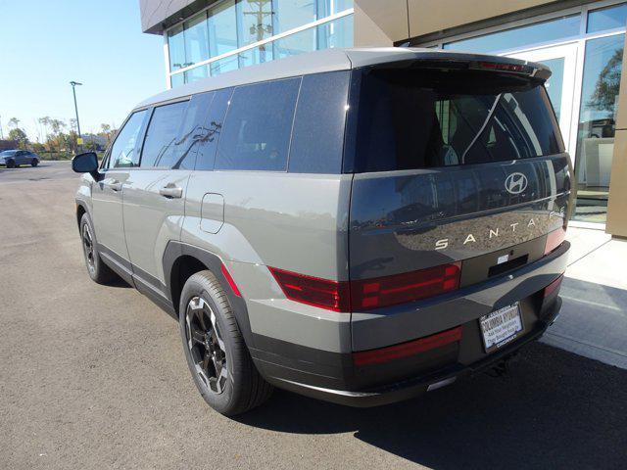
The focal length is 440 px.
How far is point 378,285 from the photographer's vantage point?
70.8 inches

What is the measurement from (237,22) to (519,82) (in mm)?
13072

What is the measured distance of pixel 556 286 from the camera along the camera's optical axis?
2.71m

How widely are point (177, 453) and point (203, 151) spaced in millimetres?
1724

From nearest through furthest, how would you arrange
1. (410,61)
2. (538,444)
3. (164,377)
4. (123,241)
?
(410,61) → (538,444) → (164,377) → (123,241)

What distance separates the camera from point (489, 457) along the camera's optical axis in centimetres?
220

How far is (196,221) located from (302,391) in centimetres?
114

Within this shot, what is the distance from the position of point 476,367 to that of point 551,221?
38.4 inches

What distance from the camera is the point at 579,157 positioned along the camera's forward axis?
271 inches

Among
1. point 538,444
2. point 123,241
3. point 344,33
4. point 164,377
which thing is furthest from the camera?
point 344,33

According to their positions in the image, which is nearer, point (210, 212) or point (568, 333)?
point (210, 212)

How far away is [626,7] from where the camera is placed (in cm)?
594

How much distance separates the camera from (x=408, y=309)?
6.07ft

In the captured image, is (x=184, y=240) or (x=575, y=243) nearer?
(x=184, y=240)

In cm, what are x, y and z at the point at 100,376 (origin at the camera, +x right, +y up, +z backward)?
(-149, -99, -309)

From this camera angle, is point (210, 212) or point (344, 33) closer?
point (210, 212)

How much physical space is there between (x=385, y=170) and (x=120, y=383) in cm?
236

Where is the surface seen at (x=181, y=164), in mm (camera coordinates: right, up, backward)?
(-878, 467, -2947)

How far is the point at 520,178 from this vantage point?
7.27ft

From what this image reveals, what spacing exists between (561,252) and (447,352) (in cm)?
119

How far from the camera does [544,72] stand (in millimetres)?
2496

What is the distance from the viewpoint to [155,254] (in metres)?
3.16

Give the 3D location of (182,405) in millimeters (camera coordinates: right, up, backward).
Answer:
(-806, -1053, -2725)
